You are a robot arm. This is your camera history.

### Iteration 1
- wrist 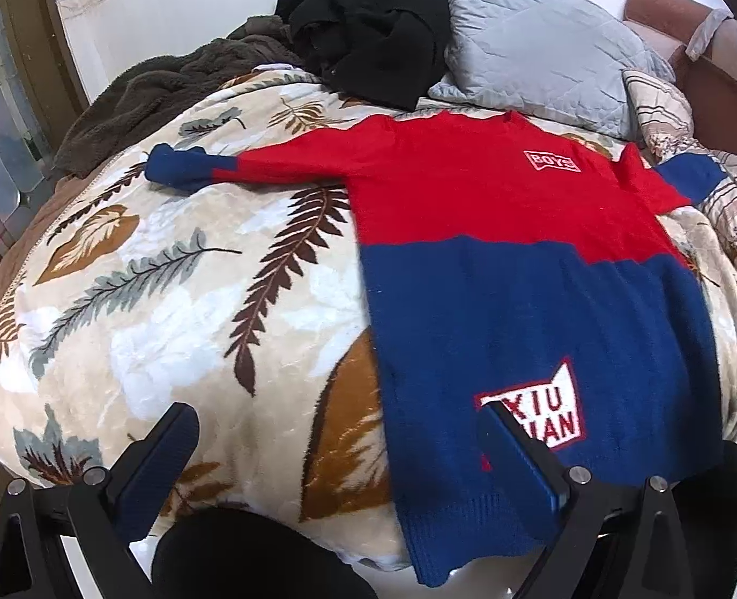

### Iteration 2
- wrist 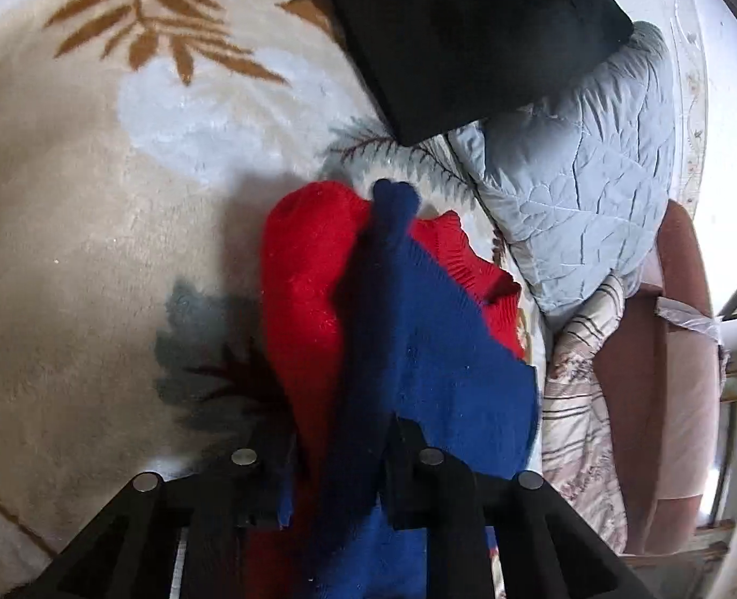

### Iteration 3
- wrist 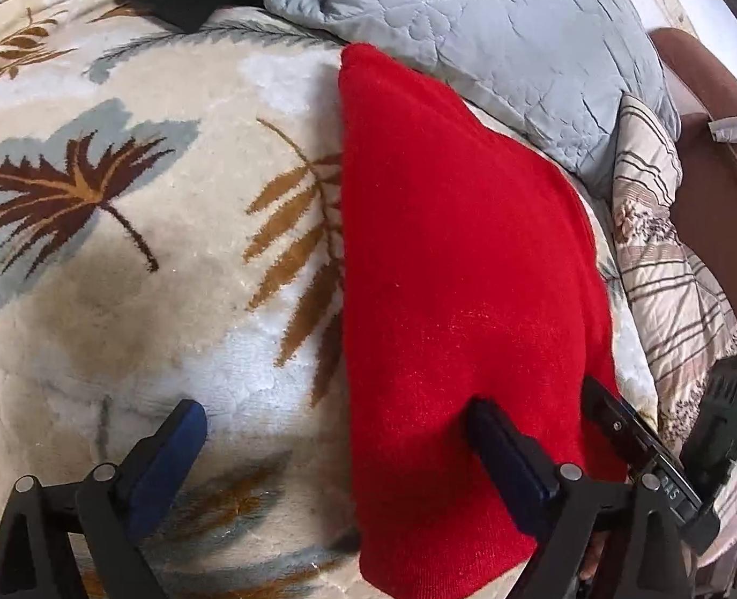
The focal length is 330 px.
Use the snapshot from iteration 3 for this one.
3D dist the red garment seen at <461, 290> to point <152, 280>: 11.5 centimetres
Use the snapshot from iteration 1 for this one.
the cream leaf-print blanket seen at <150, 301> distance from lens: 22.3 centimetres
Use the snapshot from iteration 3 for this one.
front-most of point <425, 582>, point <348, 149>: point <425, 582>
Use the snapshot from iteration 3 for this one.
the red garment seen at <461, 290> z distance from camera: 11.4 centimetres
